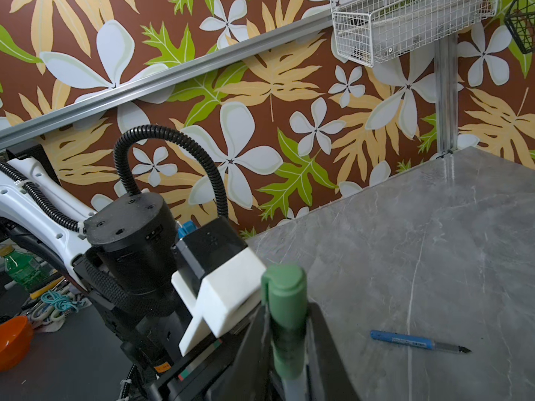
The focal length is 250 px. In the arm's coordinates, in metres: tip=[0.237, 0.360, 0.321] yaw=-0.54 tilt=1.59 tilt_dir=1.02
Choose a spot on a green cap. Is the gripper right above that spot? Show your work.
Green cap: pixel (283, 278)
Spot straight below the gripper: (281, 319)
Gap right in the picture ≈ 0.007 m
Gap up in the picture ≈ -0.002 m
Picture right, in the arm's axes = (cos(yaw), sin(yaw)) = (cos(-0.54), sin(-0.54)) = (0.858, -0.514)
Picture up, in the arm's axes = (-sin(yaw), cos(yaw)) = (0.514, 0.858)
Move = gap right * picture right + gap up * picture up = 0.007 * (0.858, -0.514) + (-0.002) * (0.514, 0.858) = (0.005, -0.005) m
Goal = tip + move = (0.237, 0.360) + (0.005, -0.005) = (0.242, 0.355) m
Distance to move = sqrt(0.005^2 + (-0.005)^2) = 0.007 m
Lined up (within 0.02 m)? 0.007 < 0.02, so yes
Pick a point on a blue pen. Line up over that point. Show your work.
Blue pen: pixel (418, 342)
Spot straight below the gripper: (281, 319)
Gap right in the picture ≈ 0.107 m
Gap up in the picture ≈ 0.153 m (measured parallel to the ground, though from here the point appears below the landing spot)
Picture right, in the arm's axes = (cos(yaw), sin(yaw)) = (cos(-0.54), sin(-0.54)) = (0.858, -0.514)
Picture up, in the arm's axes = (-sin(yaw), cos(yaw)) = (0.514, 0.858)
Move = gap right * picture right + gap up * picture up = 0.107 * (0.858, -0.514) + 0.153 * (0.514, 0.858) = (0.170, 0.076) m
Goal = tip + move = (0.237, 0.360) + (0.170, 0.076) = (0.407, 0.436) m
Distance to move = sqrt(0.170^2 + 0.076^2) = 0.186 m
Lined up to begin with (within 0.02 m)? 0.186 >= 0.02, so no
